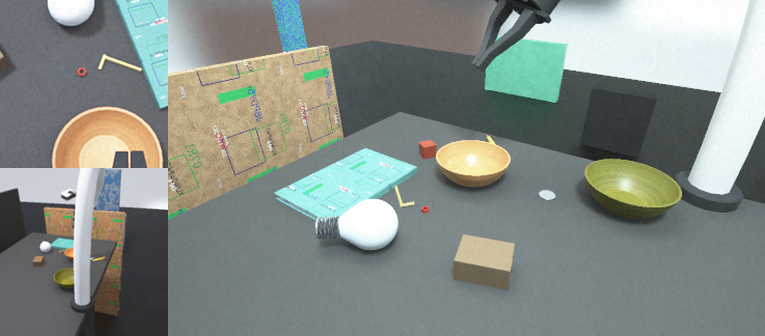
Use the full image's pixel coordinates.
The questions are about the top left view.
The real-world distance between pixel [102, 63] and the hex key @ [116, 61] is approximately 0.7 in.
Taking depth into account, the bowl @ [96, 150] and the nut @ [80, 69] are 3.9 in apart.
In camera coordinates, the hex key @ [116, 61] has a depth of 13.5 in.
The distance between the lens and the nut @ [80, 69] is 13.4 in.
